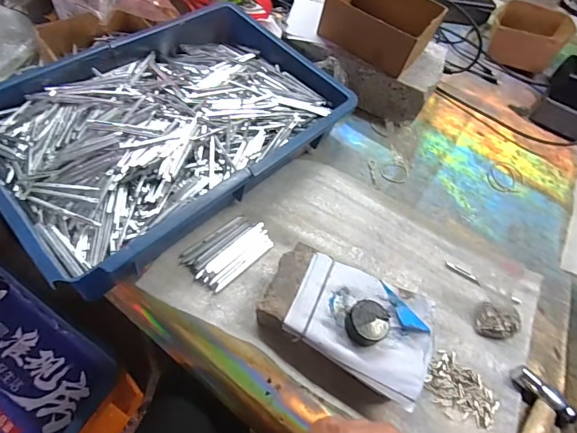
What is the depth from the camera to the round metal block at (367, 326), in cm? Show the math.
Edges: (367, 299), (367, 347)
Real span across the line of sight ≈ 4.7 cm
Span in the image = 347 − 299 = 48 px
Focal length ≈ 390 px
Depth = focal length × real span / span in the image = 390 × 4.7 / 48 = 38.2 cm
